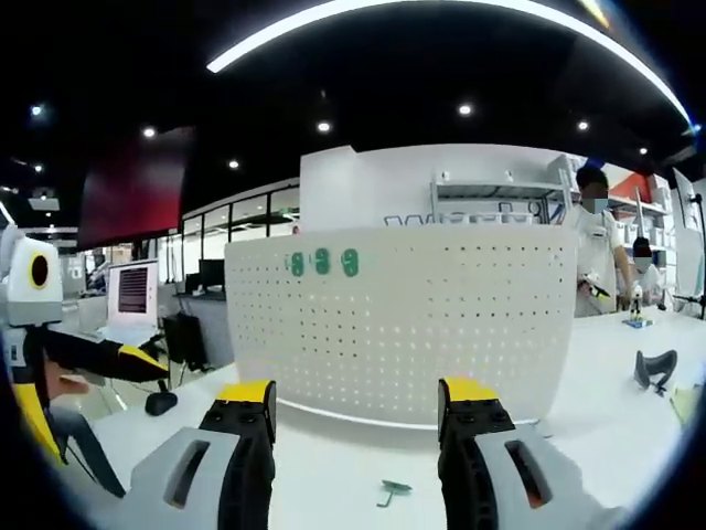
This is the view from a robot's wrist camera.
As for the spot at (x=293, y=95) and the spot at (x=462, y=359), the farther away is the spot at (x=293, y=95).
From the lens, the spot at (x=446, y=142) is about 2.50m away.
The camera is separated from the spot at (x=237, y=213) by 4.14m.
The z-distance from the camera to the spot at (x=545, y=221) is 2.12m.
The spot at (x=387, y=458) appears at a camera distance of 0.29m.
The spot at (x=414, y=340) is at a depth of 0.36m.
